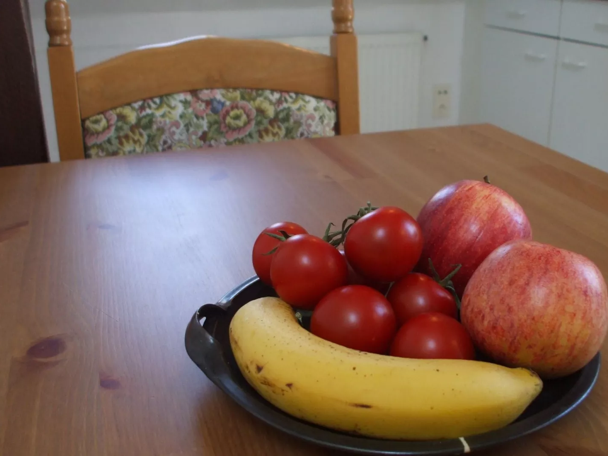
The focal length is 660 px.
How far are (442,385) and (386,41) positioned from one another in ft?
8.41

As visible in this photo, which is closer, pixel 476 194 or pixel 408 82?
pixel 476 194

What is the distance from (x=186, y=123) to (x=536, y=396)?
3.24 feet

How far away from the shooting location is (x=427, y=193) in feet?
3.18

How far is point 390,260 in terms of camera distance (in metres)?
0.53

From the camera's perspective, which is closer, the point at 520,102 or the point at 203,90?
the point at 203,90

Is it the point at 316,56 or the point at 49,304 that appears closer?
the point at 49,304

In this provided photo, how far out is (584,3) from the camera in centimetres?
243

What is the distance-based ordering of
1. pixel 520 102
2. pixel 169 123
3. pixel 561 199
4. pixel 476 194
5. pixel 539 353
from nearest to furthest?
pixel 539 353, pixel 476 194, pixel 561 199, pixel 169 123, pixel 520 102

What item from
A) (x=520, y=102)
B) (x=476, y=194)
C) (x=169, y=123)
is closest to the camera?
(x=476, y=194)

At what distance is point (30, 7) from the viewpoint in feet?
7.85

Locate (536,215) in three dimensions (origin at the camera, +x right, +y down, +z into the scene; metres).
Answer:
(0.32, -0.02, 0.88)

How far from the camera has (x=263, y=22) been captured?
2.66 meters

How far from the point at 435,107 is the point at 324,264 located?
2743mm

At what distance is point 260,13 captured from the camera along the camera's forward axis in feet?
8.68

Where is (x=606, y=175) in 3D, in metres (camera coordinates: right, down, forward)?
(0.48, -0.08, 1.03)

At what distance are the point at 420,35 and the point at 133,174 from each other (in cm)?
210

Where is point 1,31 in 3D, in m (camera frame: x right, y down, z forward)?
(-0.58, -0.37, 1.27)

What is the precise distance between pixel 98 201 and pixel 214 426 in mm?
570

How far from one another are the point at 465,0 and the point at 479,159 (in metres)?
2.11

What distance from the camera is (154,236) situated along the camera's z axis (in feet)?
2.83

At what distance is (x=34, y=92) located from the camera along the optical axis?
133cm

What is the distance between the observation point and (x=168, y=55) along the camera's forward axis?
4.09 ft
